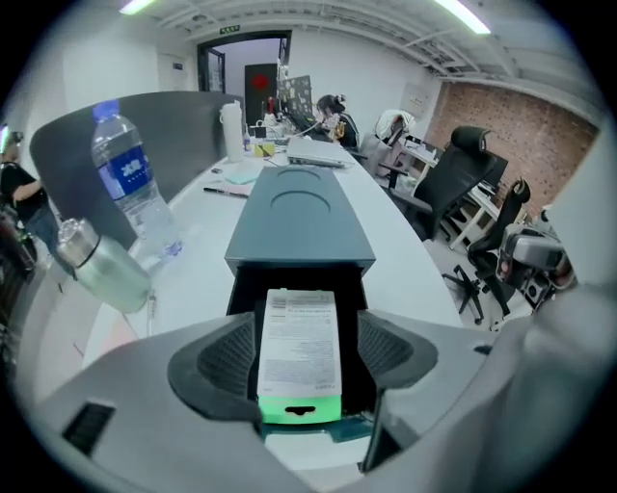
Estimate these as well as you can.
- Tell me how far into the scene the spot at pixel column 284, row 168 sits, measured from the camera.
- 0.274 m
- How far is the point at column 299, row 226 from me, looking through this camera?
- 0.162 m
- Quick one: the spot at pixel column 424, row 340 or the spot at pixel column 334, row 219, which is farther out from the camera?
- the spot at pixel column 334, row 219
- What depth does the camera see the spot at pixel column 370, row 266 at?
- 0.147 m
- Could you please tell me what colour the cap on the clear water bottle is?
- The cap is blue.
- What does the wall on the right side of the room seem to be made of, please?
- It seems to be made of brick.
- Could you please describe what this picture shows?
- A wide-angle view from a gripper shows a white and green package at an open drawer of a dark grey-blue box on a long white desk, with bottles, office chairs and people around the room.
